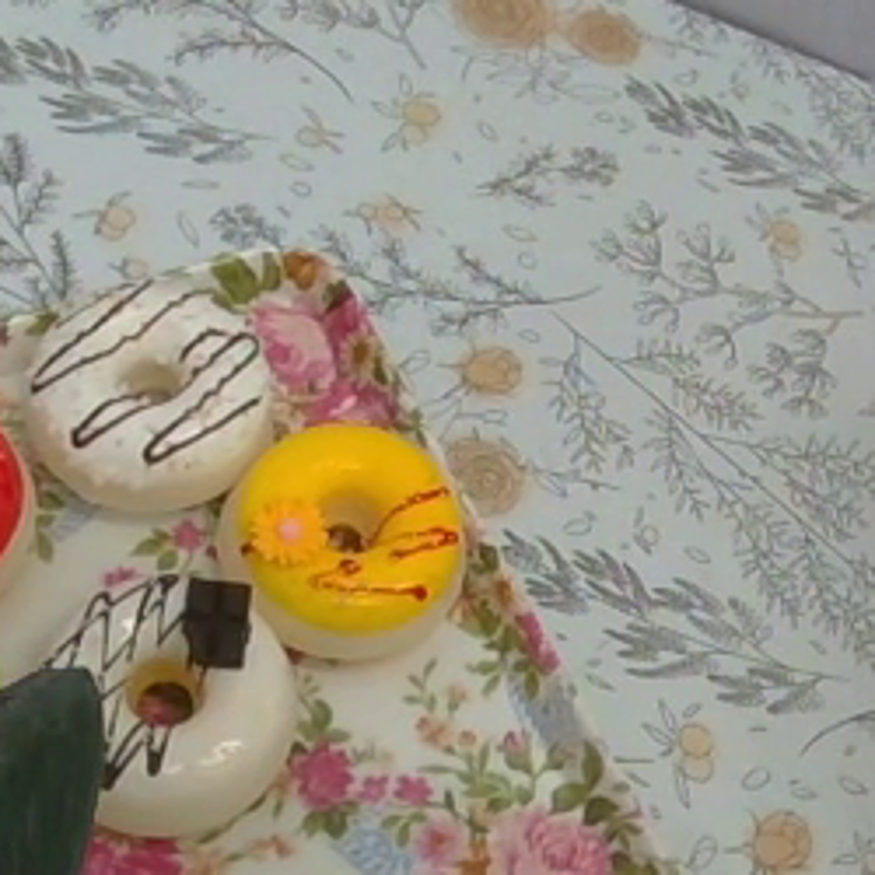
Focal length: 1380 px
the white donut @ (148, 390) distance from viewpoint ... 38.4 centimetres
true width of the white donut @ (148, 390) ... 6.5 centimetres
